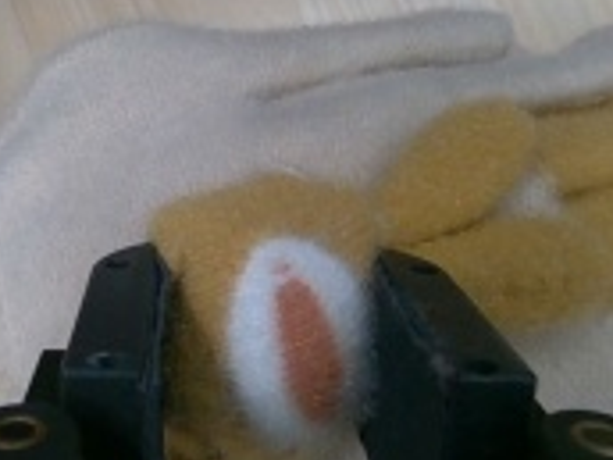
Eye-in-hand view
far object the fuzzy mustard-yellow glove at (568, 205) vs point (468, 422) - the fuzzy mustard-yellow glove at (568, 205)
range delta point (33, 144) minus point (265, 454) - 20 mm
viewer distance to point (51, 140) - 107 mm
